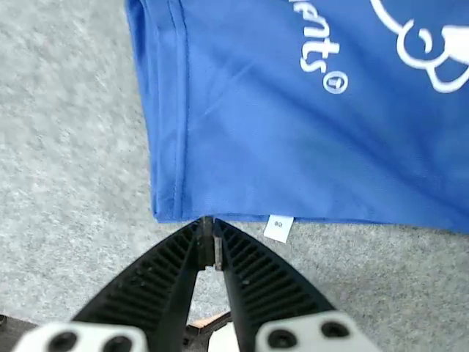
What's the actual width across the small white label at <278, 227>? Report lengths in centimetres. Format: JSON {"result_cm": 1.5}
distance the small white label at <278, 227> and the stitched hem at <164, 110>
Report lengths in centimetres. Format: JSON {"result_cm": 10.2}
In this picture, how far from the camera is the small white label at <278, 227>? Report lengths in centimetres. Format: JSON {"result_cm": 21.5}
